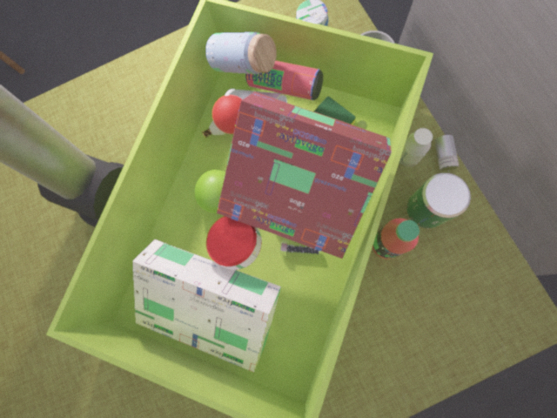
How far away does the can at (289, 80) sit from the point where this was shot? -> About 0.641 m
is the camera less than 1.3 m away from the bottle at (416, 147)
(Y/N) -> Y
I want to know how far the spot at pixel (329, 277) is from the camera. -> About 0.681 m
Depth estimate for the spot at pixel (435, 101), please. -> About 1.288 m
